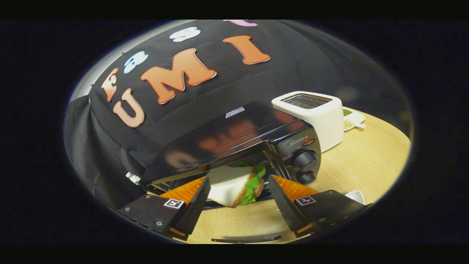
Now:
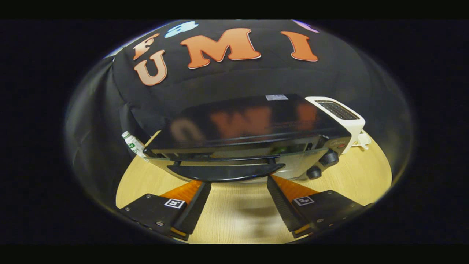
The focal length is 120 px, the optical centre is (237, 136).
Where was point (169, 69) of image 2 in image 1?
[143, 107]
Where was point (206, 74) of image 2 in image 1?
[178, 106]
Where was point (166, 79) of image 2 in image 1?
[146, 119]
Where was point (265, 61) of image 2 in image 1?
[223, 77]
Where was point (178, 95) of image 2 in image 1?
[161, 132]
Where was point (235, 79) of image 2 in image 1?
[204, 103]
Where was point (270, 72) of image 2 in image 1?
[233, 85]
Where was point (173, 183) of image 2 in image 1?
hidden
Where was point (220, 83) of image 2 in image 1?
[193, 111]
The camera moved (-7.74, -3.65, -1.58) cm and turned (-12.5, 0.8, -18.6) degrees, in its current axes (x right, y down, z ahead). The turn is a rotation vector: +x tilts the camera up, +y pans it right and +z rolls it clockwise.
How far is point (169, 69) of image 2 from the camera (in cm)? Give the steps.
Same point in image 1: (143, 107)
Lens distortion: too large to triangulate
Depth by eye ≈ 49.7 cm
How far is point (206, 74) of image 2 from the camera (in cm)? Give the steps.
Same point in image 1: (178, 106)
Lens distortion: too large to triangulate
Depth by eye ≈ 53.0 cm
